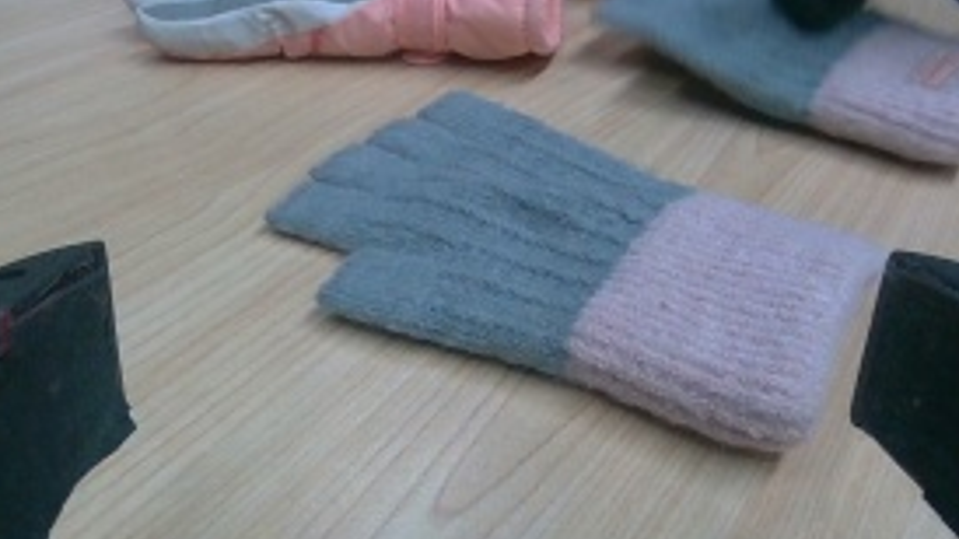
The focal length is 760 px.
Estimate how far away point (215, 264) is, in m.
0.216
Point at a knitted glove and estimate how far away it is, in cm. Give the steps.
Pixel: (547, 260)
Edge pixels: (313, 174), (834, 348)
Span in the image = √((834 - 313)² + (348 - 174)²) = 549 px
Actual span ≈ 15.0 cm
Depth = focal length · actual span / span in the image = 760 · 15.0 / 549 = 20.8 cm
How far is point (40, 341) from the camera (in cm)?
7.7
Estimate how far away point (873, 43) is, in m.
0.284
